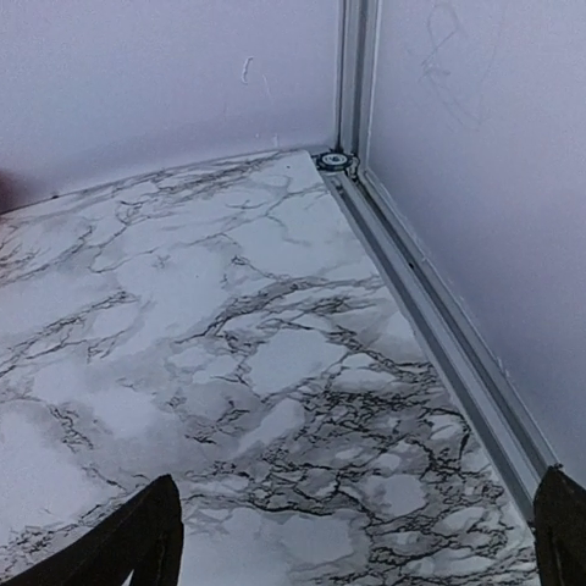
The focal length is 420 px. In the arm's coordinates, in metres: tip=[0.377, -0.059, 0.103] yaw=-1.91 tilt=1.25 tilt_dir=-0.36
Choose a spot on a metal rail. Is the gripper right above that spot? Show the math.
Metal rail: at (432, 305)
Where the gripper would land: (348, 560)
Gap right in the image ≈ 0.060 m
Gap up in the image ≈ 0.171 m
Image right, in the arm's axes = (cos(yaw), sin(yaw)) = (cos(-1.91), sin(-1.91)) = (-0.333, -0.943)
Image up, in the arm's axes = (-sin(yaw), cos(yaw)) = (0.943, -0.333)
Move = gap right × image right + gap up × image up = 0.060 × (-0.333, -0.943) + 0.171 × (0.943, -0.333) = (0.141, -0.114) m
New position = tip + move = (0.377, -0.059) + (0.141, -0.114) = (0.518, -0.173) m
Distance to move = √(0.141² + (-0.114)²) = 0.181 m
Lined up (within 0.02 m)? 0.181 ≥ 0.02, so no
